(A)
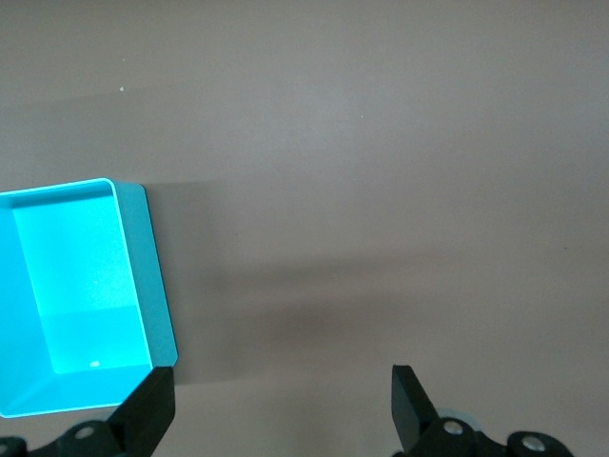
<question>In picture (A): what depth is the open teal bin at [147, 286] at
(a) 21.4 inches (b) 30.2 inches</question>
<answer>(a)</answer>
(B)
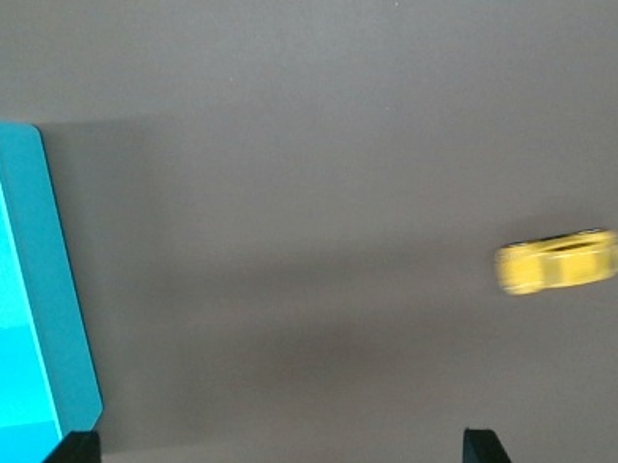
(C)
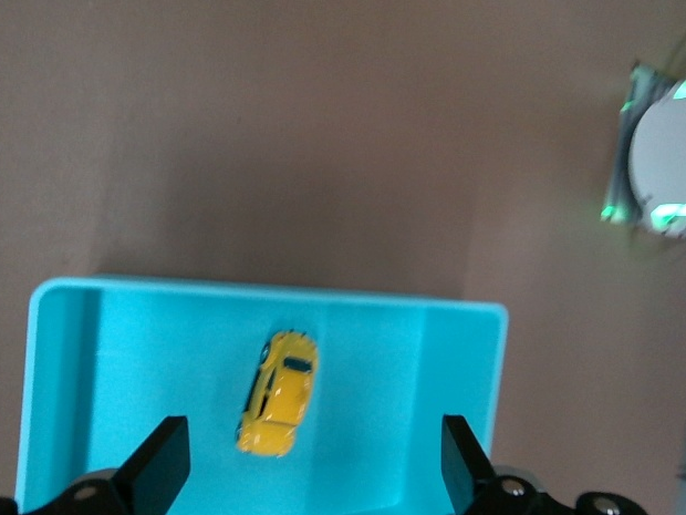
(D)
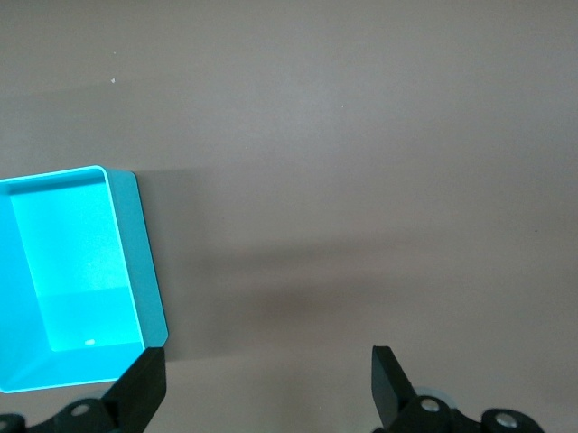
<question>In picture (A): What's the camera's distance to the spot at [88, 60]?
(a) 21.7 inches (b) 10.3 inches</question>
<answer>(a)</answer>
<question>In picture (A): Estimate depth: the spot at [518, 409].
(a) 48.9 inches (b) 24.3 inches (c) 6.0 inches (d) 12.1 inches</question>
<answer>(b)</answer>
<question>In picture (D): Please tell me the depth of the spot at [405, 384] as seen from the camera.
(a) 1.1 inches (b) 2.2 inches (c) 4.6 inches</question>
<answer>(c)</answer>
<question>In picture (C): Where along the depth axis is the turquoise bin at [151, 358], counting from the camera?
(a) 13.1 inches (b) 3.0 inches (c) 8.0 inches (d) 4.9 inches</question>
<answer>(a)</answer>
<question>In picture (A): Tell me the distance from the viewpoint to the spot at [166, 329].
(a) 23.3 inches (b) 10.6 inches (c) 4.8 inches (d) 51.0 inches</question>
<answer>(a)</answer>
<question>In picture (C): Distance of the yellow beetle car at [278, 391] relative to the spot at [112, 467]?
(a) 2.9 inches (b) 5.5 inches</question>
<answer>(b)</answer>
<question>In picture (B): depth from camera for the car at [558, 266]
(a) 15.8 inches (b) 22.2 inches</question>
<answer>(b)</answer>
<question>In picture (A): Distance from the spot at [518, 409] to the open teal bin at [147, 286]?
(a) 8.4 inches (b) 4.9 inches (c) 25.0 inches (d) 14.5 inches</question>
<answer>(c)</answer>
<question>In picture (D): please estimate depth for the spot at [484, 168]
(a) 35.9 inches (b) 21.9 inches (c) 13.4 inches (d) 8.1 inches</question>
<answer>(b)</answer>
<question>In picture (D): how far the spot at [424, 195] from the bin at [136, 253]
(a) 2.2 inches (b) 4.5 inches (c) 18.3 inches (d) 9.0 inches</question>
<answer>(c)</answer>
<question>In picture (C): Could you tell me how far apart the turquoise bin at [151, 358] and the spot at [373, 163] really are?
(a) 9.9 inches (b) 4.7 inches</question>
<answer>(a)</answer>
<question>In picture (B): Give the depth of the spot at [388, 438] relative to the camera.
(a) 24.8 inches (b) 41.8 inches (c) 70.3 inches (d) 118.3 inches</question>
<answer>(a)</answer>
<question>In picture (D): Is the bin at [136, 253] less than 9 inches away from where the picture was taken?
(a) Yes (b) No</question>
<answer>(b)</answer>
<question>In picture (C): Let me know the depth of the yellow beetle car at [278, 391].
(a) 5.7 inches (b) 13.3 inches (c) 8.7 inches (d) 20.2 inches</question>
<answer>(b)</answer>
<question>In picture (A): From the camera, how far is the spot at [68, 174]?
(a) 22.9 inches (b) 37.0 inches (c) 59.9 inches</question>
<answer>(a)</answer>
